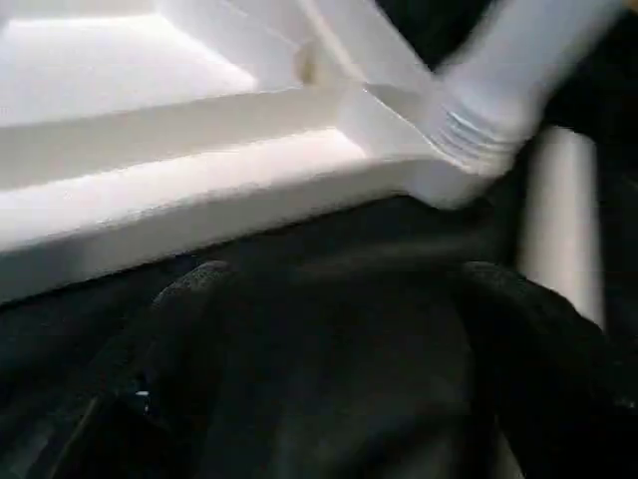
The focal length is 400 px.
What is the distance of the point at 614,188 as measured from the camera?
24.9 centimetres

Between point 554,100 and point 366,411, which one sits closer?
point 366,411

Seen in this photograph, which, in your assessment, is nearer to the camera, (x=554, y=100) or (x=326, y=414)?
(x=326, y=414)

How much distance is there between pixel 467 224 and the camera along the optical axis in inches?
8.32

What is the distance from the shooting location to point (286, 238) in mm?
182

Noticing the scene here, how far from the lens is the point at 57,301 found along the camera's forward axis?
5.68 inches

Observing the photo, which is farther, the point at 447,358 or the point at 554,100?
the point at 554,100

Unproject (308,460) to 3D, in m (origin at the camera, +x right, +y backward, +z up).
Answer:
(-0.004, -0.140, -0.079)

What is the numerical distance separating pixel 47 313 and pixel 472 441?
16.7 centimetres

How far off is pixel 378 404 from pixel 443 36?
0.295 m

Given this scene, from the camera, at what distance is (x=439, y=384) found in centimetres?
16.3

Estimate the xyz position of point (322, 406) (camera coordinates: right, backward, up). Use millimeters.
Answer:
(1, -151, -64)

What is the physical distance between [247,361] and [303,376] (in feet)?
0.074

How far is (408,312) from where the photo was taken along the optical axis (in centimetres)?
17.7

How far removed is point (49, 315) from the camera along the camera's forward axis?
14.1cm

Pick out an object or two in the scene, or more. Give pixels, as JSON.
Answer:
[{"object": "loose leg", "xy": [558, 219]}]

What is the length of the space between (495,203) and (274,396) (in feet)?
0.529

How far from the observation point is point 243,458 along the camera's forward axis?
13.5cm
